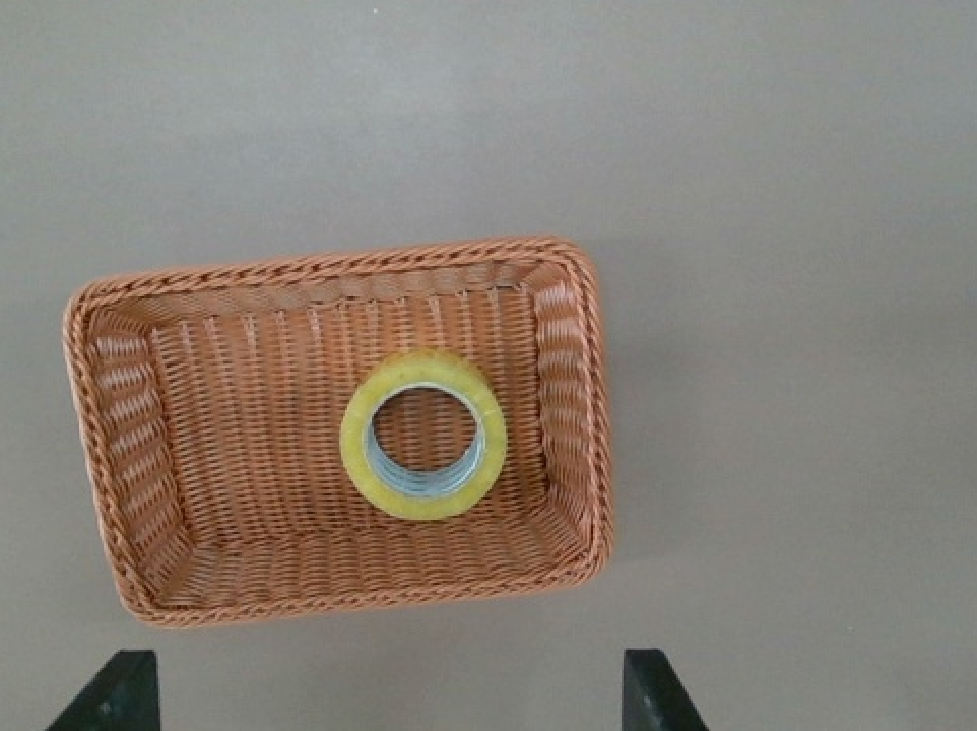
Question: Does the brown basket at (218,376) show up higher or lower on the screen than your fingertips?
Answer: In the photo, the brown basket at (218,376) appears higher than the fingertips.

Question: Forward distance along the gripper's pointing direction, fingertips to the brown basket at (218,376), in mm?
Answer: About 402 mm along the axis.

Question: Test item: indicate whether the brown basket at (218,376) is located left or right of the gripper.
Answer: Left, judging by the image.

